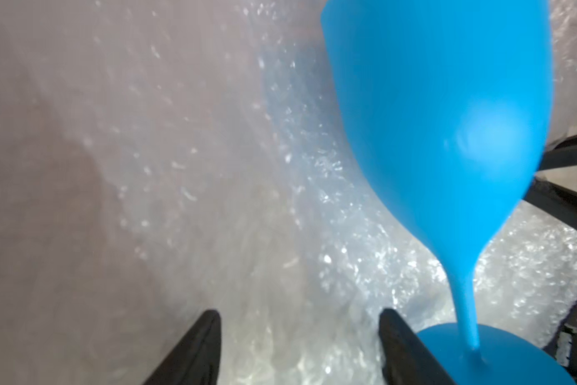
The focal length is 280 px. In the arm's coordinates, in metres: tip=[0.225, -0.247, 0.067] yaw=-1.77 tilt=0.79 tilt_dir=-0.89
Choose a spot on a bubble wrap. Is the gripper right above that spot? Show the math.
Bubble wrap: at (136, 33)
Going straight down, the gripper lands at: (242, 286)
Gap right in the image ≈ -0.051 m
Gap up in the image ≈ 0.104 m
Image right, in the arm's axes = (cos(yaw), sin(yaw)) = (cos(-1.77), sin(-1.77)) = (-0.198, -0.980)
Image up, in the arm's axes = (-sin(yaw), cos(yaw)) = (0.980, -0.198)
Move = gap right × image right + gap up × image up = -0.051 × (-0.198, -0.980) + 0.104 × (0.980, -0.198) = (0.112, 0.029) m
Goal = tip + move = (0.225, -0.247) + (0.112, 0.029) = (0.337, -0.218) m
Distance to move = √(0.112² + 0.029²) = 0.116 m
Lined up (within 0.02 m)? 0.116 ≥ 0.02, so no
